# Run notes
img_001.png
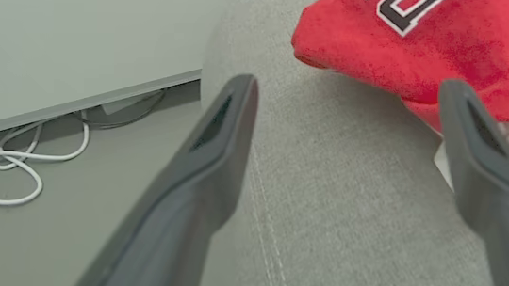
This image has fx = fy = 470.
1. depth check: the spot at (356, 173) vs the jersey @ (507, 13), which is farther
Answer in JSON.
{"estimate": "spot at (356, 173)"}
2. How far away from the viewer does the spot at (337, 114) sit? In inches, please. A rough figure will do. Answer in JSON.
{"estimate_in": 11}
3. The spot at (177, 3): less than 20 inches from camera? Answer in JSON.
{"estimate": false}
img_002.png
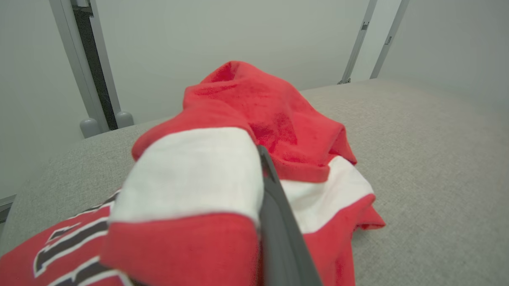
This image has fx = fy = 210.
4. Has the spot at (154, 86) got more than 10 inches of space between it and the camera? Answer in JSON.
{"estimate": true}
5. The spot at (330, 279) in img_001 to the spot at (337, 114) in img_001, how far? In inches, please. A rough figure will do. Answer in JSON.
{"estimate_in": 4}
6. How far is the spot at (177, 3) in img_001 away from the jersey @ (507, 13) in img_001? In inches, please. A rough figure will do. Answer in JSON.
{"estimate_in": 25}
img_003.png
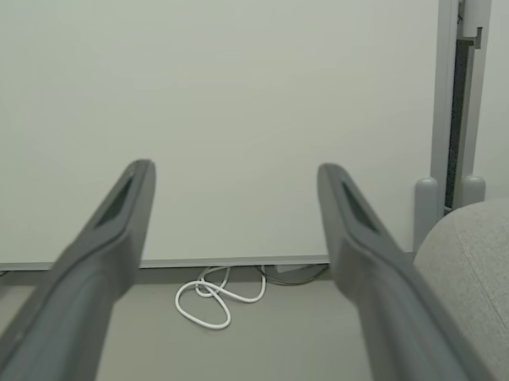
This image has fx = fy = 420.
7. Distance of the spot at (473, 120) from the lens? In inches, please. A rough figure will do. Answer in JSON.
{"estimate_in": 27}
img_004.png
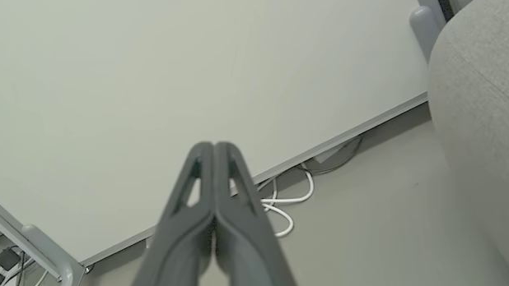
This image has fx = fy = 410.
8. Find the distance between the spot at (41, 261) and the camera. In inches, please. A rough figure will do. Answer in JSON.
{"estimate_in": 44}
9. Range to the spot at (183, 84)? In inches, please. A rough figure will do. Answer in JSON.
{"estimate_in": 30}
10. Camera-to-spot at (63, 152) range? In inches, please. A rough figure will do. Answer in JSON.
{"estimate_in": 32}
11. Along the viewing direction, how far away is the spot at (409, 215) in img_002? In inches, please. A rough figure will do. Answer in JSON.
{"estimate_in": 8}
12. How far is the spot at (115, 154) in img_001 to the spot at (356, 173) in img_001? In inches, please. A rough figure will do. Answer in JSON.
{"estimate_in": 25}
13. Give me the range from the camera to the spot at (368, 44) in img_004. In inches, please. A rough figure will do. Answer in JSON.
{"estimate_in": 29}
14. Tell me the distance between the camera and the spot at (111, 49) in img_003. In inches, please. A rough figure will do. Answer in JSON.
{"estimate_in": 27}
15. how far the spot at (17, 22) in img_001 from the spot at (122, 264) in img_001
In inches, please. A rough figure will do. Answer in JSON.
{"estimate_in": 29}
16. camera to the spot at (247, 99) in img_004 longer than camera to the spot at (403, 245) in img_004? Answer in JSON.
{"estimate": true}
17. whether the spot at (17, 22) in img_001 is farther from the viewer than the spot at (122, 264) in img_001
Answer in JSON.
{"estimate": true}
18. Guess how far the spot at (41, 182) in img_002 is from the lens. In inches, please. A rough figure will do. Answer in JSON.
{"estimate_in": 9}
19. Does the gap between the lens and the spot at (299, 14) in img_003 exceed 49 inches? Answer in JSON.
{"estimate": false}
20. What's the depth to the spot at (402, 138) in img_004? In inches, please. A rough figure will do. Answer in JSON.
{"estimate_in": 33}
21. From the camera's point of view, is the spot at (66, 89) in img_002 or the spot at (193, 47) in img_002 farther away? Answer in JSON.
{"estimate": "spot at (193, 47) in img_002"}
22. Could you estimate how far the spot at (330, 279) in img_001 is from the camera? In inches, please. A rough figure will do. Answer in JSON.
{"estimate_in": 8}
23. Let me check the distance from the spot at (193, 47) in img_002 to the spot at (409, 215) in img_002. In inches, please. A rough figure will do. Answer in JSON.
{"estimate_in": 23}
